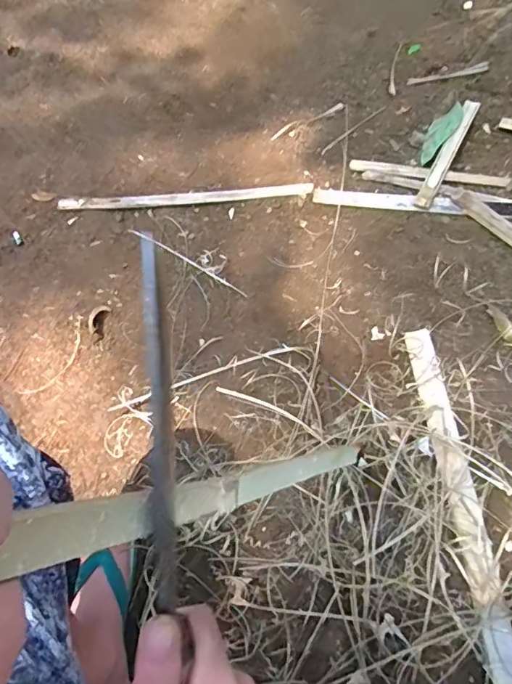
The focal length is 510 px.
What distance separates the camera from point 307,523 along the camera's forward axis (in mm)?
703

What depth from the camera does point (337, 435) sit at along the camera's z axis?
753 millimetres

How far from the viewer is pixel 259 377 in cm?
80.3

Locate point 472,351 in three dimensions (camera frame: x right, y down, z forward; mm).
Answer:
(333, 14, 788)

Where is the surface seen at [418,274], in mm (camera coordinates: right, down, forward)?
(269, -112, 846)

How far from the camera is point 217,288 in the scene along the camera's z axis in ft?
2.854

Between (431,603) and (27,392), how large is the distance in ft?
2.149

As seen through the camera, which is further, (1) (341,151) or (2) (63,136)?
(2) (63,136)

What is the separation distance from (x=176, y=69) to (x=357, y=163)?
0.500m

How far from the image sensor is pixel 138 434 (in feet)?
2.551

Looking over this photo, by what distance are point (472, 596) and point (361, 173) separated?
69.2 centimetres

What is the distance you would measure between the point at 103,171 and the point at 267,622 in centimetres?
84.0

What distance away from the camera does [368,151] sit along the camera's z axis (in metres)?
0.963

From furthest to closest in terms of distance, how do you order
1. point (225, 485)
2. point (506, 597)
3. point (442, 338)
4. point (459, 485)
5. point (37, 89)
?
1. point (37, 89)
2. point (442, 338)
3. point (459, 485)
4. point (506, 597)
5. point (225, 485)

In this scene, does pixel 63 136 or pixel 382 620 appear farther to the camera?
pixel 63 136

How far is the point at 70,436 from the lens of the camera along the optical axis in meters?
0.779

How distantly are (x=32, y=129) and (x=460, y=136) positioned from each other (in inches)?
33.47

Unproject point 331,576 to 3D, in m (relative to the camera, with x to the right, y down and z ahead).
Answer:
(0.097, 0.302, 0.659)

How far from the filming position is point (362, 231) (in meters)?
0.889

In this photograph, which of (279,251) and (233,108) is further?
(233,108)

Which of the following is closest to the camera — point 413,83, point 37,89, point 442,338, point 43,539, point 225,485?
point 43,539

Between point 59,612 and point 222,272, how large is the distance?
1.893ft

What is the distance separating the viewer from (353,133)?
3.208 feet
